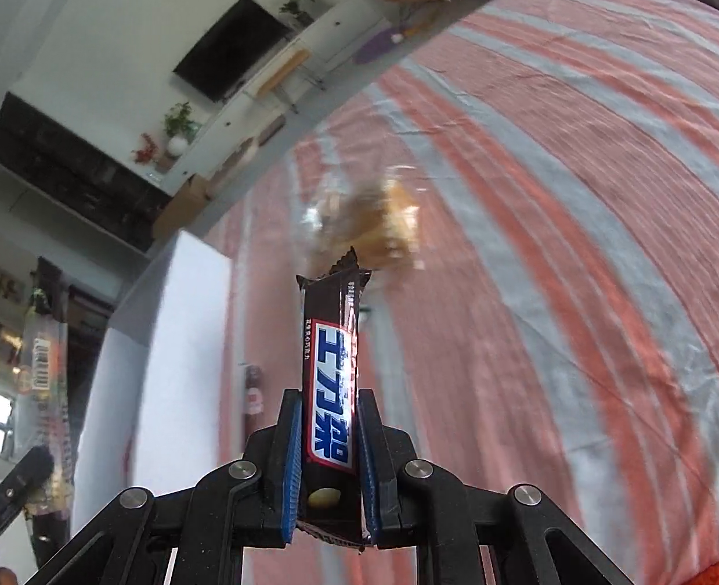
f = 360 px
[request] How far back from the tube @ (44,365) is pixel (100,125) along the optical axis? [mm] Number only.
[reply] 2109
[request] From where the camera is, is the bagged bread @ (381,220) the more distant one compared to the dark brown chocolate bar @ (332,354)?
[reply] Yes.
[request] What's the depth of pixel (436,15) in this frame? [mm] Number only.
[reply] 1668
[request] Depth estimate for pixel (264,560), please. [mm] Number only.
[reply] 237
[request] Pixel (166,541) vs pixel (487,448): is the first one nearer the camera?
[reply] Yes.
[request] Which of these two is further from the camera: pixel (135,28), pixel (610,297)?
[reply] pixel (135,28)
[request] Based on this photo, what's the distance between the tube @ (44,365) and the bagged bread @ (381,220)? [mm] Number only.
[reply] 261
